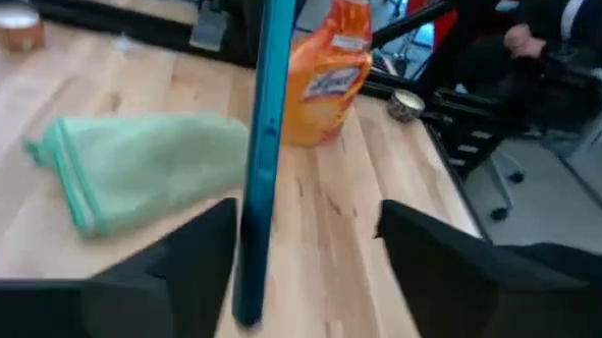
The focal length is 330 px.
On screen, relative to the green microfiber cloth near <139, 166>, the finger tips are lower.
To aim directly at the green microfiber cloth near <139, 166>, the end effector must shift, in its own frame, down.
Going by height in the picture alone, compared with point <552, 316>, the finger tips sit higher.
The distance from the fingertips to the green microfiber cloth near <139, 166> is 26.8 centimetres.
